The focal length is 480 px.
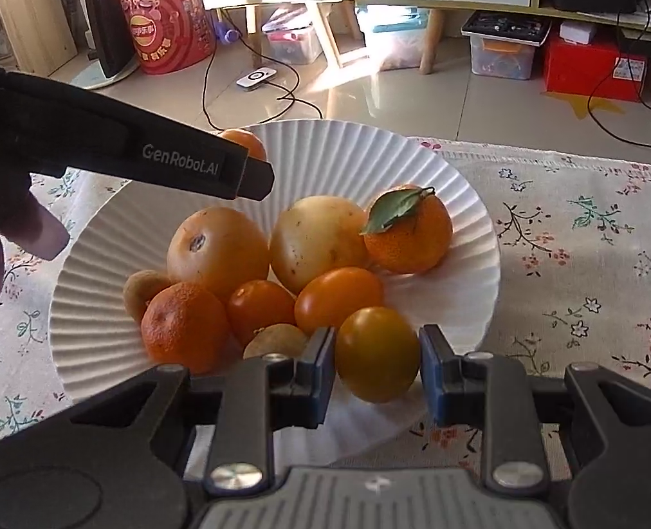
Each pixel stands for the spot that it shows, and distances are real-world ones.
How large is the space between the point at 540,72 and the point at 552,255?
93.1cm

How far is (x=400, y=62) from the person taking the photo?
3.455 ft

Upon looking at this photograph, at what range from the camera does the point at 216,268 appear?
205 mm

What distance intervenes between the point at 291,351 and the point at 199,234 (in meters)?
0.08

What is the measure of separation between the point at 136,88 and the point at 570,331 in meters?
1.32

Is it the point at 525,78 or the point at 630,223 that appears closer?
the point at 630,223

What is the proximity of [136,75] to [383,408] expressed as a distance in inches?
55.54

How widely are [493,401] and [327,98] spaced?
101.0 centimetres

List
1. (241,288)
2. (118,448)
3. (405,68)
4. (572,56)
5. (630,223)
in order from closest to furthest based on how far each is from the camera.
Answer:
(118,448) → (241,288) → (630,223) → (572,56) → (405,68)

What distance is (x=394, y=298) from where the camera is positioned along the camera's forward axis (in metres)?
0.21

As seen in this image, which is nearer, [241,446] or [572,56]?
[241,446]

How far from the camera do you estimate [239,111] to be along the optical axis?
102.8cm

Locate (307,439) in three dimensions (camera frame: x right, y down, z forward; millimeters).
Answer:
(-7, 59, 154)

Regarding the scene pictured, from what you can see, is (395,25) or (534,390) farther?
(395,25)

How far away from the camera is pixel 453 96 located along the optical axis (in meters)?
0.95

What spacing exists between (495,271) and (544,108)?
86.3cm

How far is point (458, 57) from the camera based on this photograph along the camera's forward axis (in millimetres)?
1056

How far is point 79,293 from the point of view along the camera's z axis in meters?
0.21

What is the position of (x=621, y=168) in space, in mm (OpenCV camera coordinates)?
(201, -63, 277)

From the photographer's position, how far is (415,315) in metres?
0.19

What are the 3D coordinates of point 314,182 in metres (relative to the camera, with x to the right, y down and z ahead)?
(-0.006, -0.046, 0.265)

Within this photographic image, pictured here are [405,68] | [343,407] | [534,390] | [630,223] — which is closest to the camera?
[534,390]

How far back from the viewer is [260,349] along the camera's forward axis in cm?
17.4
